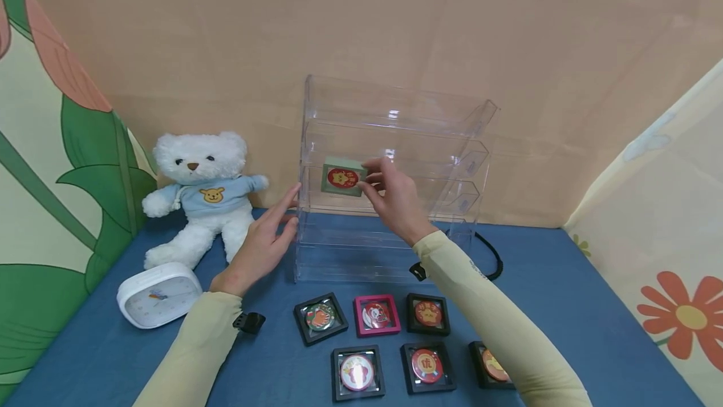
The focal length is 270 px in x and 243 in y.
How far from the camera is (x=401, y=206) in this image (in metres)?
0.384

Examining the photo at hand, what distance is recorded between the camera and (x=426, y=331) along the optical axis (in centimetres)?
46.5

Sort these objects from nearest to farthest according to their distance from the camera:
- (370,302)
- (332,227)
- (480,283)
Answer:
1. (480,283)
2. (370,302)
3. (332,227)

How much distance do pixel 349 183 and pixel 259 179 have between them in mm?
219

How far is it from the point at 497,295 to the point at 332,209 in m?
0.396

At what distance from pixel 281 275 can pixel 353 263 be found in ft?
0.468

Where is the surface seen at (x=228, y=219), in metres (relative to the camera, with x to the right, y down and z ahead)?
(-0.261, 0.035, 0.536)

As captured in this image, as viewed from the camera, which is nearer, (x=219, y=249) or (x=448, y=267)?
(x=448, y=267)

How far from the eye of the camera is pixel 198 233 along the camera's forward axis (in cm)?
51.0

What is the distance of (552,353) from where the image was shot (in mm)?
311

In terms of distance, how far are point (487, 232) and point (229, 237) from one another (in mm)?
606

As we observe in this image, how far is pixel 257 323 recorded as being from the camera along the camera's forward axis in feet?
1.307

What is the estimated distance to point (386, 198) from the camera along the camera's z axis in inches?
15.46

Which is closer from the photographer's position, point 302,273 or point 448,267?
point 448,267

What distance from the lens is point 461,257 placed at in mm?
368

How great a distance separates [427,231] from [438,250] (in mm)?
37

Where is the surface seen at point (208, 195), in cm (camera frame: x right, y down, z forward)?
(-28.2, -1.7, 50.4)

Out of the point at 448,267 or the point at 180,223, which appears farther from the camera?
the point at 180,223

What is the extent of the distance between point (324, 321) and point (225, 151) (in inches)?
14.77

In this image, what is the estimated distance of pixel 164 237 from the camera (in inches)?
22.03

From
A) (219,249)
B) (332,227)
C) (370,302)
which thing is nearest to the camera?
(370,302)

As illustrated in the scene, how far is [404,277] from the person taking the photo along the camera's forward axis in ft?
1.771

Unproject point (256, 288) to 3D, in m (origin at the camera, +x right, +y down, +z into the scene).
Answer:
(-0.190, 0.170, 0.492)
